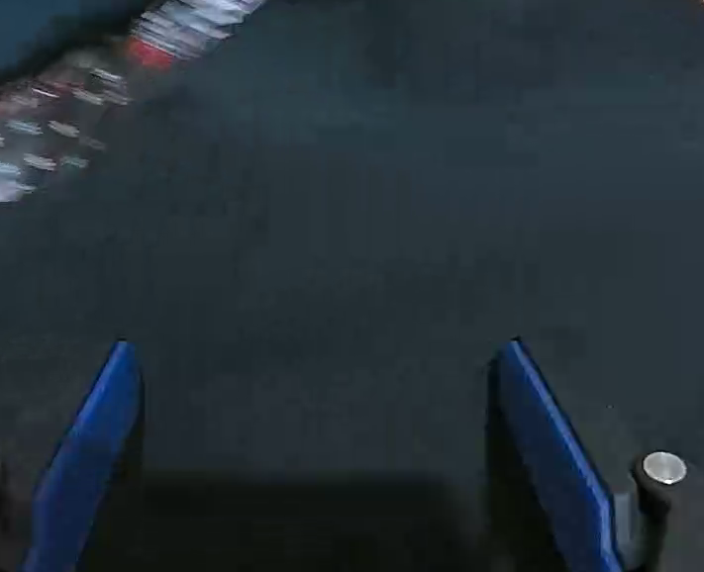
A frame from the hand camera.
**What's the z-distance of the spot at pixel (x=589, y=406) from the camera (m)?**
I'd say 0.09 m.

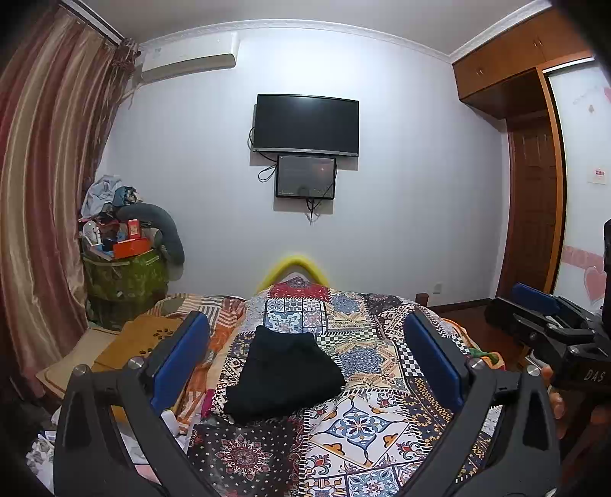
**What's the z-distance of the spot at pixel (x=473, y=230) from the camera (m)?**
I'd say 1.79 m.

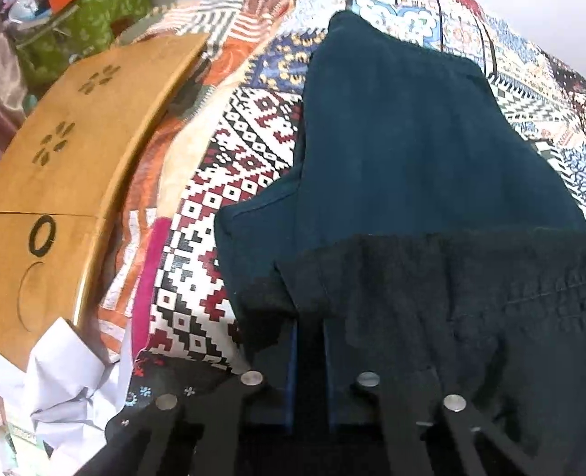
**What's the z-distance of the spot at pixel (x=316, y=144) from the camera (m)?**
I'd say 0.17 m.

